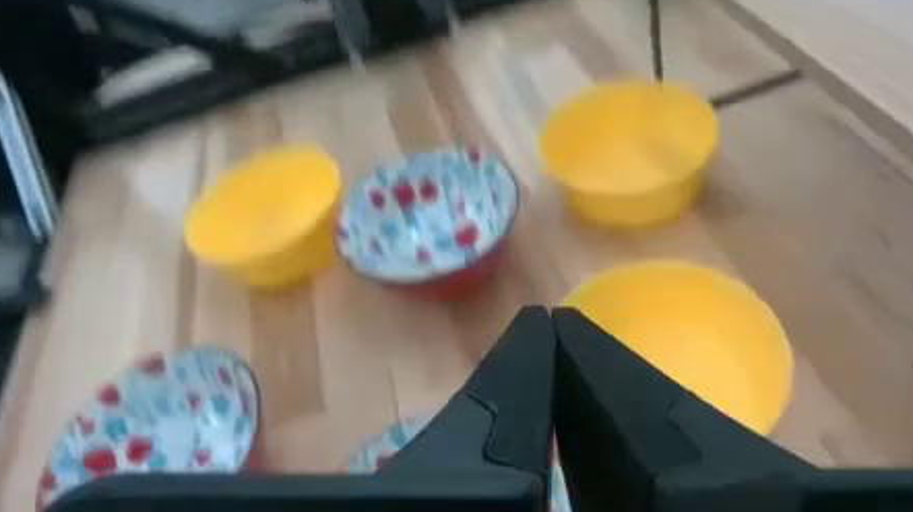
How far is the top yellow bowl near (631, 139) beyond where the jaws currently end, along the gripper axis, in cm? Close to 38.2 centimetres.
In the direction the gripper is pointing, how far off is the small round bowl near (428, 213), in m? 0.352 metres from the fingertips.
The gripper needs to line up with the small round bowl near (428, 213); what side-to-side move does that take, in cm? Estimate: 4.9 centimetres to the left.
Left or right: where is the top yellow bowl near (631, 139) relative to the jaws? Confirmed: right.
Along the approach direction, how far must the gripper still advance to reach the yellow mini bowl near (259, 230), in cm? 37.9 centimetres.
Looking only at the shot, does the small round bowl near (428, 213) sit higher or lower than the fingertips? In the shot, the small round bowl near (428, 213) appears higher than the fingertips.
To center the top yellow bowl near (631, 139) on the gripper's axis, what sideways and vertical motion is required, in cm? The in-plane displacement from the gripper axis to the top yellow bowl near (631, 139) amounts to 9.7 centimetres to the right and 6.5 centimetres down.
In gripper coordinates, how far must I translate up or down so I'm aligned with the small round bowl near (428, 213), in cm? For the arm to point straight at the small round bowl near (428, 213), its up/down shift in the tool frame is 11.1 centimetres down.
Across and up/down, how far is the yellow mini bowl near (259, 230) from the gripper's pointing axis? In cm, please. In the gripper frame, pointing the fingers straight at the yellow mini bowl near (259, 230) calls for a shift of 18.1 centimetres to the left and 13.5 centimetres down.
